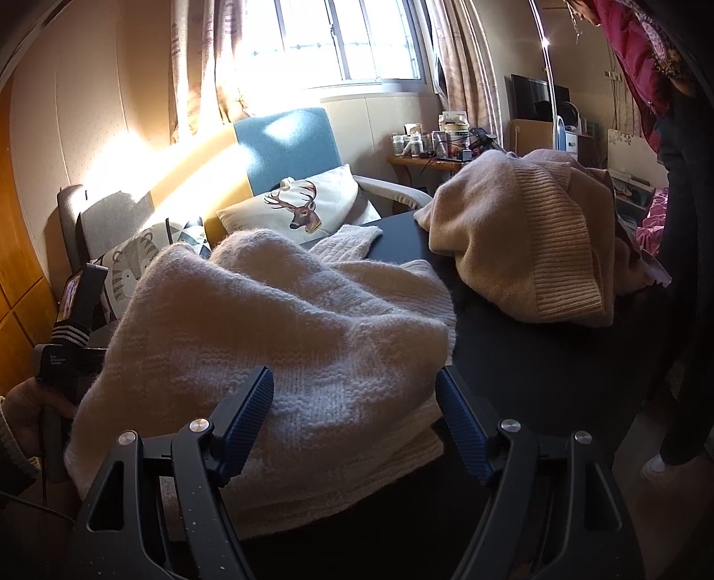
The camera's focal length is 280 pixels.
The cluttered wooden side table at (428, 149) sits 46.1in from the camera.
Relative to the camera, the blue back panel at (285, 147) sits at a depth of 35.9in.
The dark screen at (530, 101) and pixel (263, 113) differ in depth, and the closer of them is pixel (263, 113).
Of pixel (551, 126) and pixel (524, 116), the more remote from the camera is pixel (524, 116).
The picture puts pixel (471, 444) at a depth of 2.9in.
